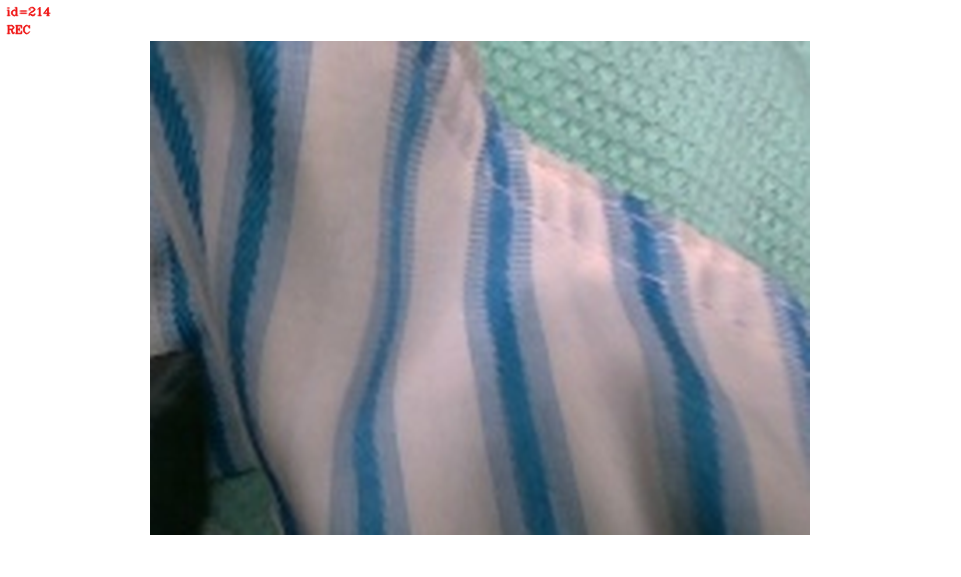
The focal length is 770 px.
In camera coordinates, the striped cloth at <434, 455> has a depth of 2.6 inches.
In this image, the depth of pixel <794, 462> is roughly 2.6 inches.
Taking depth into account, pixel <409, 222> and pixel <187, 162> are 1.0 inches apart.
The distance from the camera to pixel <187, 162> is 2.9 inches.
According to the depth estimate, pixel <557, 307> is 2.6 inches from the camera.
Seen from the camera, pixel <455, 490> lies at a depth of 2.6 inches.
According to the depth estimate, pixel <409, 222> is 2.7 inches from the camera.
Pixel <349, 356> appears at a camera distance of 2.7 inches.
